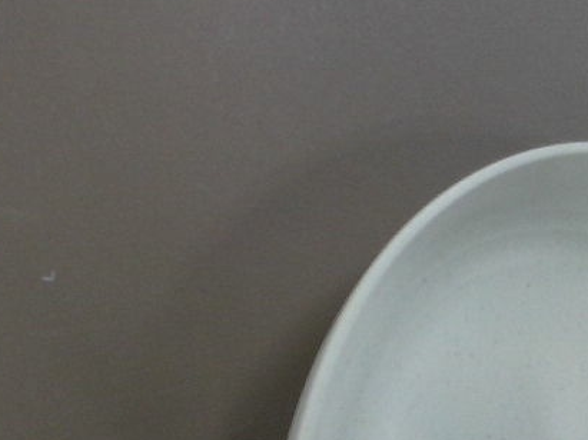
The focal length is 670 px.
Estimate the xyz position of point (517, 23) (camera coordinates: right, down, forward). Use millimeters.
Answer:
(73, -65, 226)

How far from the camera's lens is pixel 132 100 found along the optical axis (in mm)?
170

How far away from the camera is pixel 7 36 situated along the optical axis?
15.9 cm

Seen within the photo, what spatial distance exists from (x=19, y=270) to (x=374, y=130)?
107 millimetres

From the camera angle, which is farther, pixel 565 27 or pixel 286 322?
pixel 565 27

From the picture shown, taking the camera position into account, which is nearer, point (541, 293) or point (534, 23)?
point (541, 293)

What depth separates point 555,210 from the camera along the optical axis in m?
0.196

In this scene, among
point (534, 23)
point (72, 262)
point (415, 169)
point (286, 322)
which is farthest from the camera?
point (534, 23)

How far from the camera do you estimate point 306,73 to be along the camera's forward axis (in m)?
0.192

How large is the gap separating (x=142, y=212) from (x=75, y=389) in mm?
47

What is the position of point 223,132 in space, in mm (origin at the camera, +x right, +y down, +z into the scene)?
(-19, -24, 180)

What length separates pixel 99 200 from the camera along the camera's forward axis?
16.4 centimetres

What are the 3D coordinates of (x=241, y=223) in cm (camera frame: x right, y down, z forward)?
(-1.4, 0.1, 18.0)

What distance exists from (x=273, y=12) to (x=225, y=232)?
0.213 ft

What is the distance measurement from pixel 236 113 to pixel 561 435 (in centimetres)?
13.0

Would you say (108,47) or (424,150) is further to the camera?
(424,150)

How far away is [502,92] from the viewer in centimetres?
22.1

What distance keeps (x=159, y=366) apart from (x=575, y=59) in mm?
173

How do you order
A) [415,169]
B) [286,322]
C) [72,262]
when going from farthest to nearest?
[415,169], [286,322], [72,262]

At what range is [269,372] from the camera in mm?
179

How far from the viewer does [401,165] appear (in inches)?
7.99

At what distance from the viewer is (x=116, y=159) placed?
0.548ft

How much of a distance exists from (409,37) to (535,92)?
50 mm
